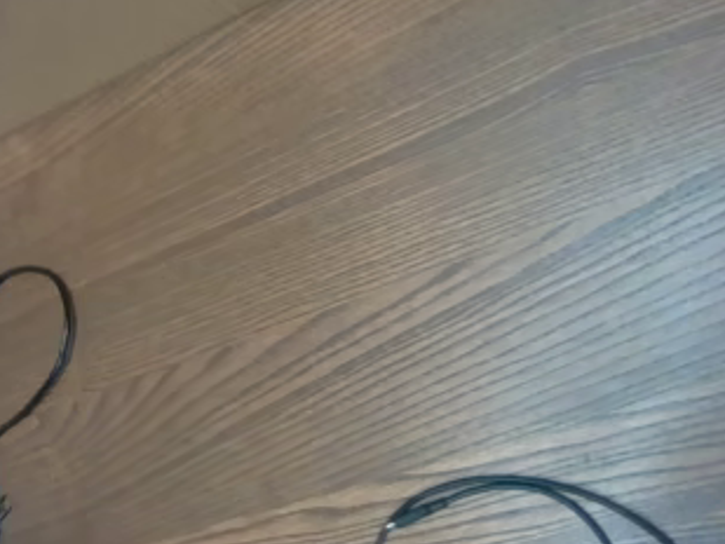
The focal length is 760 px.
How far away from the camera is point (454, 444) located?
49.2 centimetres

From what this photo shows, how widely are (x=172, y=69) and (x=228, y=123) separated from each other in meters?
0.080

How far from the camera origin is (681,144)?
0.464 meters

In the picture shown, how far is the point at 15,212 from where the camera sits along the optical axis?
67.1 centimetres

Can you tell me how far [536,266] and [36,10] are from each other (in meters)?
0.399

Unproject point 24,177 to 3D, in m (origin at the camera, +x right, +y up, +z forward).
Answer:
(-0.298, 0.084, 0.673)

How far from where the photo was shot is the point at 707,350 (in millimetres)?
442

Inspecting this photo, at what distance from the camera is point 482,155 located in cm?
51.3

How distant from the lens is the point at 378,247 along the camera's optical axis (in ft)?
1.746

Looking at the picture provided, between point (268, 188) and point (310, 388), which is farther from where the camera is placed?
point (268, 188)

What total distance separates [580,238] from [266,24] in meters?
0.302

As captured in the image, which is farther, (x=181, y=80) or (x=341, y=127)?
(x=181, y=80)

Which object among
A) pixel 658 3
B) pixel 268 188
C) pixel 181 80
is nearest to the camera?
pixel 658 3

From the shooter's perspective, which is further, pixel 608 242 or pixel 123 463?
pixel 123 463

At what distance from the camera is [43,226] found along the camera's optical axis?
655 millimetres

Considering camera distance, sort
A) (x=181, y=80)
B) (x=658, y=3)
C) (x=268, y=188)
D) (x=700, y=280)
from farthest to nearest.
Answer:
1. (x=181, y=80)
2. (x=268, y=188)
3. (x=658, y=3)
4. (x=700, y=280)

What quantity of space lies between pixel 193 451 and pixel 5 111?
0.337 meters

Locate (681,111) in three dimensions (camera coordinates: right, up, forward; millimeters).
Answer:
(200, 101, 466)

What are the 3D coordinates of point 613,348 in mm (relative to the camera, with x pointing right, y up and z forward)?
(153, -46, 463)

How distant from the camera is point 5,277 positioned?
66.3cm

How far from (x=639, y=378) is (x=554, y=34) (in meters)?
0.233

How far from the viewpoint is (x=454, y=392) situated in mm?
497

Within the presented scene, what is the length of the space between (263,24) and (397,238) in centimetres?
21.4
